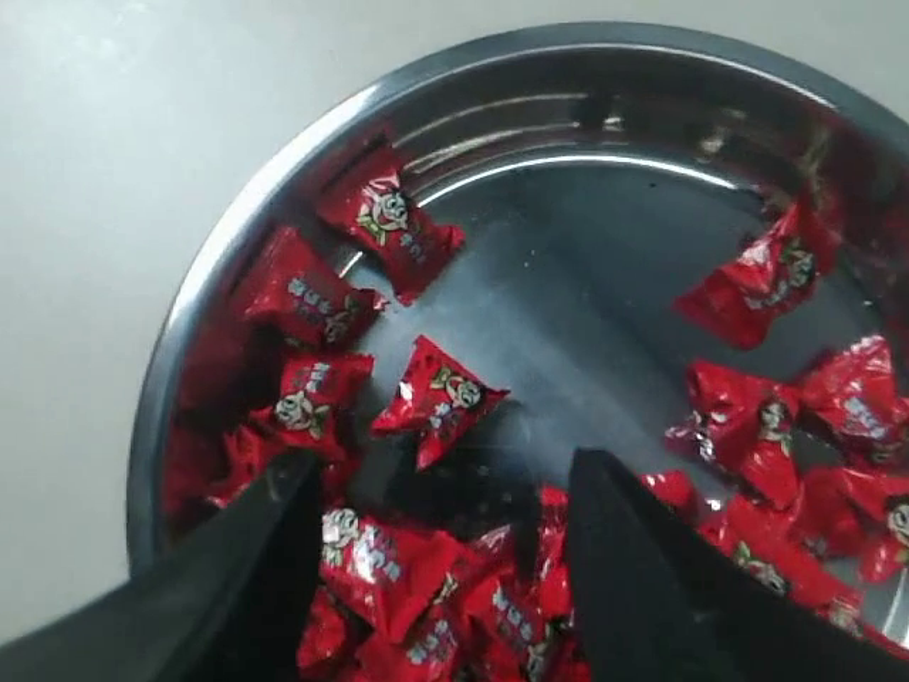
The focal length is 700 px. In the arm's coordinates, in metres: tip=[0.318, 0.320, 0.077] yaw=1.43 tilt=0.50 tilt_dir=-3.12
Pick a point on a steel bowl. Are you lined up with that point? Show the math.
Steel bowl: pixel (597, 84)
Going straight down, the gripper lands at: (470, 459)
Error right in the picture ≈ 0.035 m
Error up in the picture ≈ 0.106 m
Picture right, in the arm's axes = (cos(yaw), sin(yaw)) = (cos(1.43), sin(1.43)) = (0.140, 0.990)
Picture up, in the arm's axes = (-sin(yaw), cos(yaw)) = (-0.990, 0.140)
Move = error right * picture right + error up * picture up = 0.035 * (0.140, 0.990) + 0.106 * (-0.990, 0.140) = (-0.100, 0.049) m
Goal = tip + move = (0.318, 0.320) + (-0.100, 0.049) = (0.218, 0.369) m
Length of the move = sqrt((-0.100)^2 + 0.049^2) = 0.111 m
Lined up (within 0.02 m)? 0.111 >= 0.02, so no
